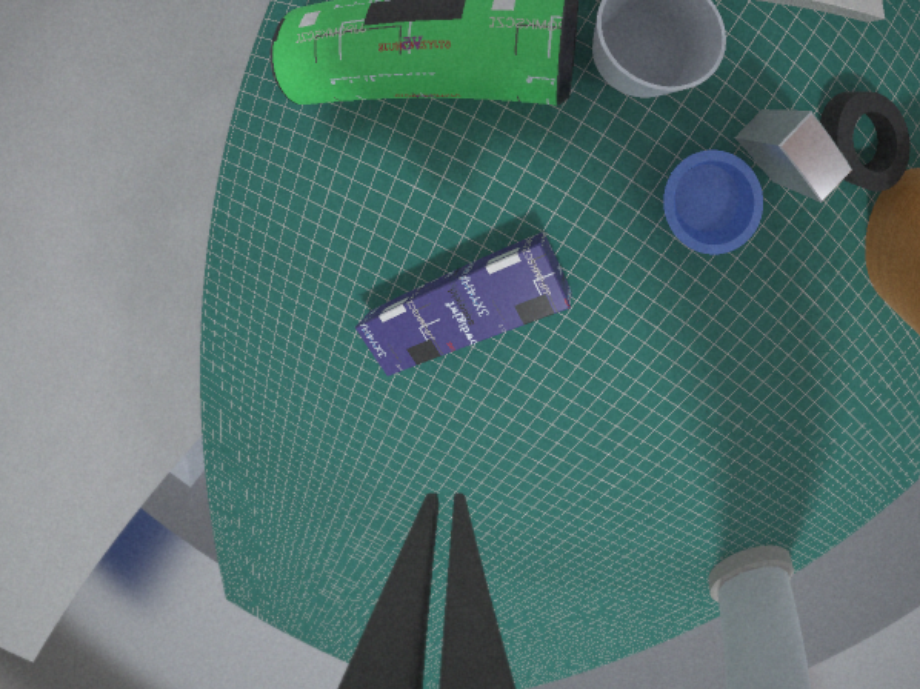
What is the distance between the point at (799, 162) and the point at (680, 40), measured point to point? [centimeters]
About 8.3 centimetres

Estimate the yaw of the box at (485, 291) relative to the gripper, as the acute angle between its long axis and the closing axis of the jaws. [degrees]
About 27°

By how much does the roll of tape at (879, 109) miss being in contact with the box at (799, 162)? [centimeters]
About 1.6 centimetres

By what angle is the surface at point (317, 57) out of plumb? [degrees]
About 76°

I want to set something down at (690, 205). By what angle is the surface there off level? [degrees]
About 0°

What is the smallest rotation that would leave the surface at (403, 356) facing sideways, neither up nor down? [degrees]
About 90°

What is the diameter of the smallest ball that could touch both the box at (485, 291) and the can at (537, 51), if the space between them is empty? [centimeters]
About 6.6 centimetres

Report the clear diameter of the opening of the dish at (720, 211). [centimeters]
About 4.2 centimetres

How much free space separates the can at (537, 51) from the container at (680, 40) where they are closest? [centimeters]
About 0.8 centimetres

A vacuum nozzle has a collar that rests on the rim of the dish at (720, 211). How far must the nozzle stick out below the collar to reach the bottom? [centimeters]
About 1.3 centimetres

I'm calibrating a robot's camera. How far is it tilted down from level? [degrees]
About 57°

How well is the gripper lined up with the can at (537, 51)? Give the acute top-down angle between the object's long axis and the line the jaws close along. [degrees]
About 5°

